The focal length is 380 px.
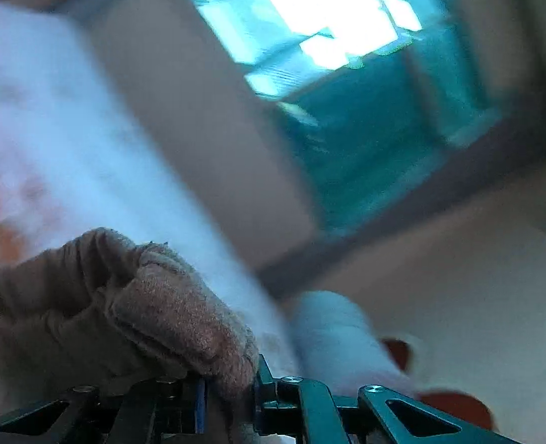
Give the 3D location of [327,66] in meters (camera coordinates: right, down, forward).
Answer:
(0.305, -0.834, 1.897)

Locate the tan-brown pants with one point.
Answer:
(87,308)

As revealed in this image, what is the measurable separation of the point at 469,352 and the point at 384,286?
768 mm

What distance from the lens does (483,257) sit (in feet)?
6.443

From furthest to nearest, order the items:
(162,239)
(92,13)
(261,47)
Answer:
(261,47) > (92,13) > (162,239)

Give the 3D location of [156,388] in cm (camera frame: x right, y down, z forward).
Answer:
(-3.1, 4.4, 9.1)

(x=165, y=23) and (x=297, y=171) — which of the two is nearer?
(x=165, y=23)

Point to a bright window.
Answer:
(324,20)

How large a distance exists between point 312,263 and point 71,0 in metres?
1.750

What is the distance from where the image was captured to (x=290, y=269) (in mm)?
2033

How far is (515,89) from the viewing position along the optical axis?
2022 mm

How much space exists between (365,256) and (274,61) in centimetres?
119.9

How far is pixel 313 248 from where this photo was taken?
6.801ft

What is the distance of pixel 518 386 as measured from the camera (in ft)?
4.117

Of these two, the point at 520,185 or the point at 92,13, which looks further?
the point at 520,185

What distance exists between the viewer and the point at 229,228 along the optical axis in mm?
1938

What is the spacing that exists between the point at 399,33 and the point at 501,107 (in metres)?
0.815

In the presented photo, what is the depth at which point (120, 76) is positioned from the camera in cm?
151.5

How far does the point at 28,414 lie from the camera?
0.067m
